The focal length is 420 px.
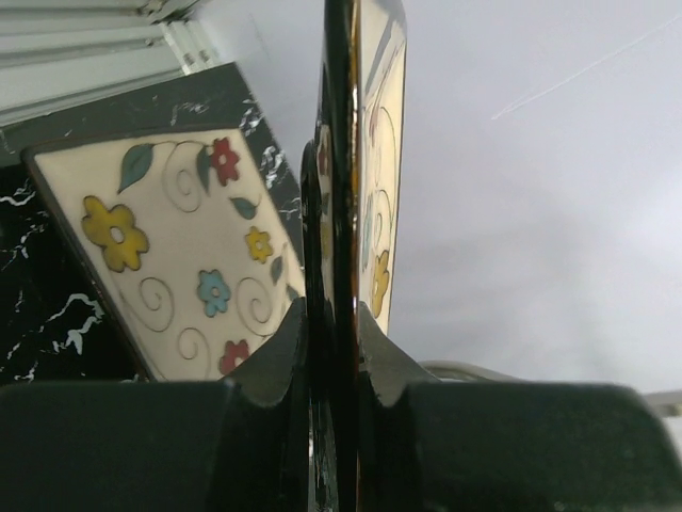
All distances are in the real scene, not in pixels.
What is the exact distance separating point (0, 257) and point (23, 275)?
13 mm

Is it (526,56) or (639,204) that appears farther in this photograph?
(639,204)

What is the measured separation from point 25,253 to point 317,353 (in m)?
0.19

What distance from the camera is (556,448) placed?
0.03 m

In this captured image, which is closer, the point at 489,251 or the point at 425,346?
the point at 489,251

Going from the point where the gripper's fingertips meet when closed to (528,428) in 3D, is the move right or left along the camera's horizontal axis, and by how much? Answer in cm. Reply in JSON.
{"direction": "right", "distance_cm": 1.6}

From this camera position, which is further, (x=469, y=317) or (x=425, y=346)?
(x=425, y=346)

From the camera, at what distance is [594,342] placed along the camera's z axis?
53.4 centimetres

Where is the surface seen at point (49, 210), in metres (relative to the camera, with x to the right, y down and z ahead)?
(-0.147, -0.025, 0.206)

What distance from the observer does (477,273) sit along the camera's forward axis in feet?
1.71

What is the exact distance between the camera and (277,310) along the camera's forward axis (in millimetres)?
376

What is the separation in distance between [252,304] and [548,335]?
404mm

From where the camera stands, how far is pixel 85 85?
27.6 cm

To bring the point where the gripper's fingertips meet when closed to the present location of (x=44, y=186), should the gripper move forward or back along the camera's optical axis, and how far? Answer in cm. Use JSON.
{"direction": "forward", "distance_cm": 5.6}

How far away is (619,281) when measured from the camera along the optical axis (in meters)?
0.48

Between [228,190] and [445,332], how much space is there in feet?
1.20

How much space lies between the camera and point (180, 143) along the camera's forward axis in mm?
309

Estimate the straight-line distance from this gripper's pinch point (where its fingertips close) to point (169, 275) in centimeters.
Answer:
17.1

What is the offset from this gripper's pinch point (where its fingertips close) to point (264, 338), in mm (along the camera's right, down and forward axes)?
(-64, 47, 202)

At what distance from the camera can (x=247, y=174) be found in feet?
1.27

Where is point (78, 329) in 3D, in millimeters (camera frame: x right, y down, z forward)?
(-144, 38, 224)

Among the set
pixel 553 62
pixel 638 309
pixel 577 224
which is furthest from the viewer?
pixel 638 309

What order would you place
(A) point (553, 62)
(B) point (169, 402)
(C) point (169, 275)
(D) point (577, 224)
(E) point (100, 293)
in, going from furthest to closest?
(D) point (577, 224)
(A) point (553, 62)
(C) point (169, 275)
(E) point (100, 293)
(B) point (169, 402)

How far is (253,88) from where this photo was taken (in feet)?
1.54

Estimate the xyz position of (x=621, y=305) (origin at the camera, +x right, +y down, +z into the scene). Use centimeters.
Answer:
(33.8, 5.5, 49.8)

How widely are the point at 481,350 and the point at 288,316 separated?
1.687 feet

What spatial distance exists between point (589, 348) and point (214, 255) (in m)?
0.49
